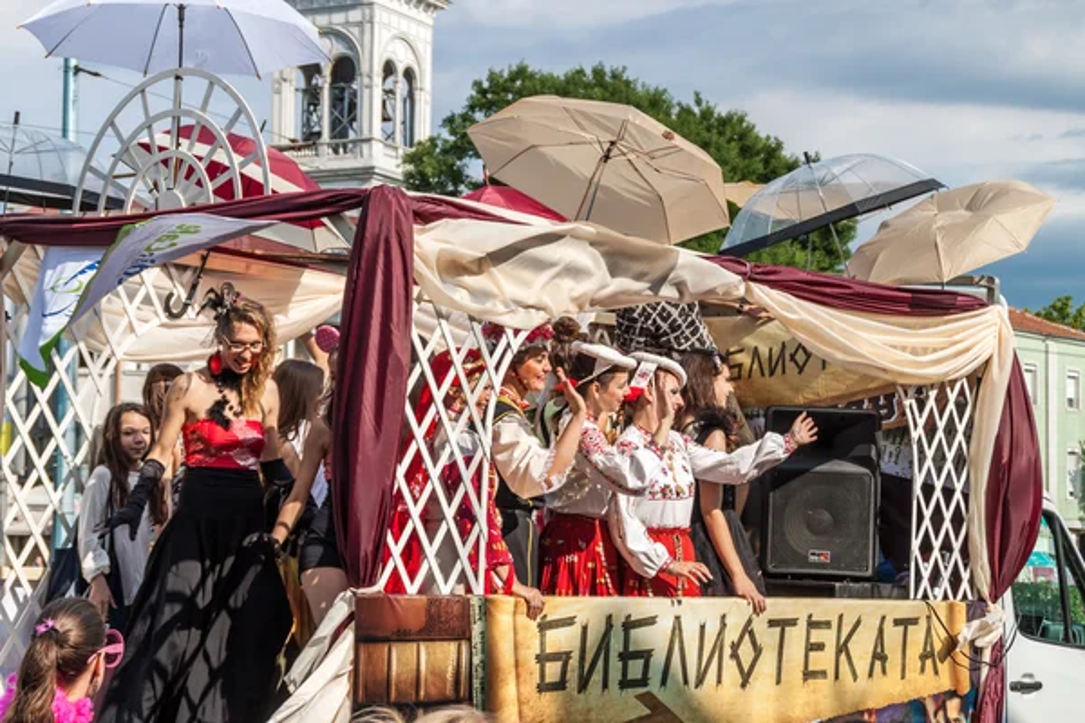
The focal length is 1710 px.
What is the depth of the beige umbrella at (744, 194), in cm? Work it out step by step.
Endpoints: (724, 189), (765, 184)
Real span ≈ 33.0 cm
Span in the image = √((765 - 724)² + (189 - 184)²) = 41 px
Depth = focal length · real span / span in the image = 1710 · 33.0 / 41 = 1376.3 cm
